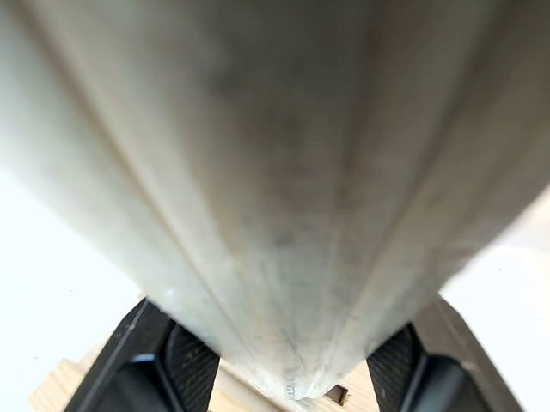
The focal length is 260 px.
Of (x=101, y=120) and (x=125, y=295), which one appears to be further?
(x=125, y=295)

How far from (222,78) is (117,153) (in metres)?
0.022

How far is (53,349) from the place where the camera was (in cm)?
23.4

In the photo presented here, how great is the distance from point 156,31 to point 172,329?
0.055m

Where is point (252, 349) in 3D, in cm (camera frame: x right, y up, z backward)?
(-0.8, -3.4, -6.9)

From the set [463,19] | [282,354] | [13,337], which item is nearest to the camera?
[463,19]

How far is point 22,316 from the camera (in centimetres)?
25.8

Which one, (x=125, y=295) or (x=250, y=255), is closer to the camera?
(x=250, y=255)

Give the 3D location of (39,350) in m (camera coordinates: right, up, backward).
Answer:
(-0.220, -0.116, -0.233)

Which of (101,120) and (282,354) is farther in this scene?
(282,354)

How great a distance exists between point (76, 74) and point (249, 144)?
30 mm

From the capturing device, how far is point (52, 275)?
0.969 ft

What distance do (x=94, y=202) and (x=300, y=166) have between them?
38mm

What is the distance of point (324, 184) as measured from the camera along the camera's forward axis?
0.043 meters

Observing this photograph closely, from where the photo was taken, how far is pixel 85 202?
0.158 feet

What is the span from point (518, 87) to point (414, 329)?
4.7 cm

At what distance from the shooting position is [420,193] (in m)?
0.043

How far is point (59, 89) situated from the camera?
0.138 ft

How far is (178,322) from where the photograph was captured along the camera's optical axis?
61 millimetres

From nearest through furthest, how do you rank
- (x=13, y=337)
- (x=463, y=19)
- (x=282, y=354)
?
(x=463, y=19)
(x=282, y=354)
(x=13, y=337)

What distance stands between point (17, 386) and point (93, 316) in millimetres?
73

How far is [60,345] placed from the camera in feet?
0.778

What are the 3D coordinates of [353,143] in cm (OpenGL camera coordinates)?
(1.1, 1.2, -4.0)
